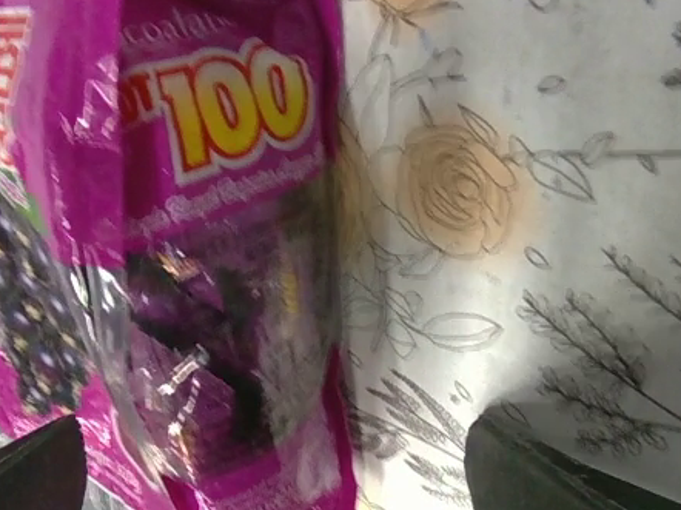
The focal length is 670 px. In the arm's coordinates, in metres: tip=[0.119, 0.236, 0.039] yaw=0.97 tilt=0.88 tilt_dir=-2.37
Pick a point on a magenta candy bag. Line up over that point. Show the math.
Magenta candy bag: pixel (102, 102)
Where the gripper would land: (275, 429)
Offset right in the picture ≈ -0.019 m
Offset up in the picture ≈ 0.073 m
Picture right, in the arm's axes = (cos(yaw), sin(yaw)) = (cos(0.97), sin(0.97)) = (0.565, 0.825)
Picture up, in the arm's axes = (-sin(yaw), cos(yaw)) = (-0.825, 0.565)
Move = offset right × picture right + offset up × picture up = -0.019 × (0.565, 0.825) + 0.073 × (-0.825, 0.565) = (-0.071, 0.026) m
Target = tip + move = (0.119, 0.236) + (-0.071, 0.026) = (0.048, 0.262) m
Distance to move = √((-0.071)² + 0.026²) = 0.076 m
Already lined up (within 0.02 m)? 0.076 ≥ 0.02, so no
